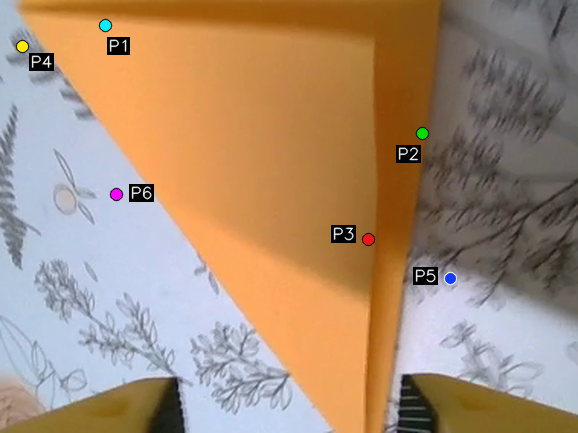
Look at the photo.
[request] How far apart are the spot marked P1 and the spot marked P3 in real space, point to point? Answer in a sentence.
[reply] The direct distance between the spot marked P1 and the spot marked P3 works out to 7.6 centimetres.
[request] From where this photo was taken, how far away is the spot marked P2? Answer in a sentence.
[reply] Measured from the camera, the spot marked P2 is 11.5 centimetres away.
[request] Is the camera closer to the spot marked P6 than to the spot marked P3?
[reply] no
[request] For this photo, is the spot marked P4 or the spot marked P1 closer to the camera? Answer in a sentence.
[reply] Of the spot marked P4 and the spot marked P1, nearest the camera position is the spot marked P1.
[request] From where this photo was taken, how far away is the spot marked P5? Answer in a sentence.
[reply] Along the camera's viewing axis, the spot marked P5 is 12.1 centimetres out.
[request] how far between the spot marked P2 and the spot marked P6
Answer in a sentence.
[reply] The direct distance between the spot marked P2 and the spot marked P6 works out to 8.4 centimetres.
